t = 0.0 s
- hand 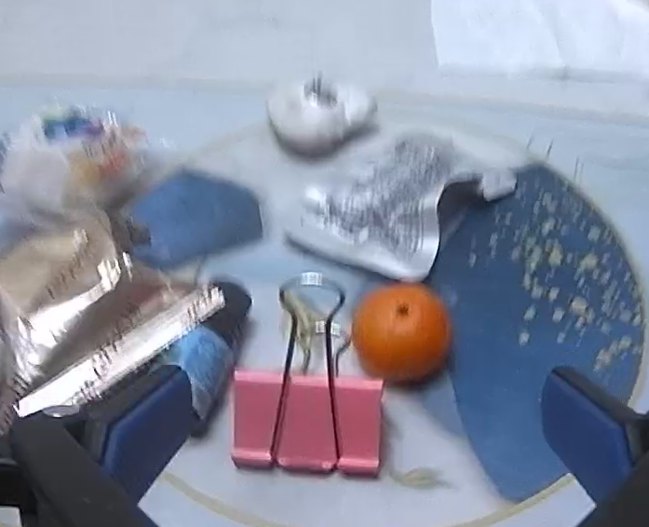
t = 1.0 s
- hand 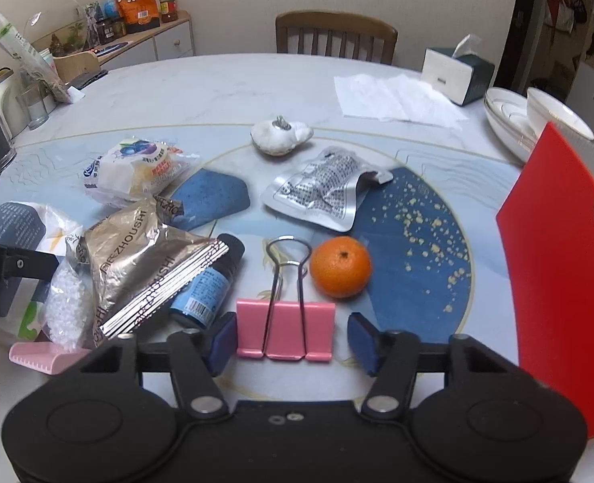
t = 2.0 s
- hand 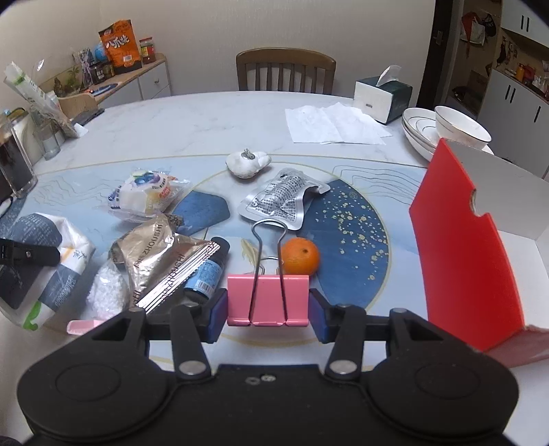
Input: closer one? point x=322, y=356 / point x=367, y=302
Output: point x=322, y=356
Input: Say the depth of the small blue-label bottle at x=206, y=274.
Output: 20.8cm
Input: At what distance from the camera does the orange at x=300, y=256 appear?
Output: 21.6cm
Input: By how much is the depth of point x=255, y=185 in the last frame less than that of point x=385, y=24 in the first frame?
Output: 15.7cm
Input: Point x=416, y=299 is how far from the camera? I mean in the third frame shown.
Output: 21.4cm
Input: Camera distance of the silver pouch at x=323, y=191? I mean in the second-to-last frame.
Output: 22.6cm
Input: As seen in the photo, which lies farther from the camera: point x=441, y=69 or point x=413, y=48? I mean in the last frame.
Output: point x=441, y=69
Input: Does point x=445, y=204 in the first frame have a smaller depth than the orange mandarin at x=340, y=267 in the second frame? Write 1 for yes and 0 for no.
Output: 0
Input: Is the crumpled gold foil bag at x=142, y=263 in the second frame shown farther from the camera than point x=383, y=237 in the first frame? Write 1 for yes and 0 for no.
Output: 0
